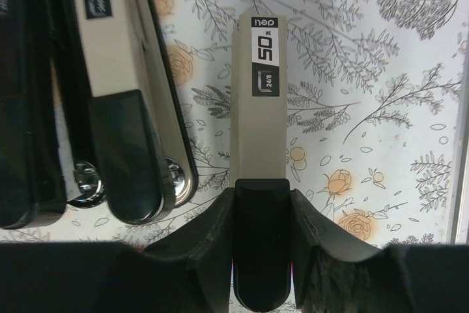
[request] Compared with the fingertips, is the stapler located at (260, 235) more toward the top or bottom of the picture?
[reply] The stapler located at (260, 235) is nearer the bottom of the picture than the fingertips.
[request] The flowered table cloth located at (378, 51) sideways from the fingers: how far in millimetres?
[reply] Around 79 mm to the right.
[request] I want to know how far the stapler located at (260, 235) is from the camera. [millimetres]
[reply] About 125 mm from the camera.
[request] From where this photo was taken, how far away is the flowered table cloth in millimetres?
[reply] I'd say 193 mm.
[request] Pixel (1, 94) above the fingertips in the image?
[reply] Yes.
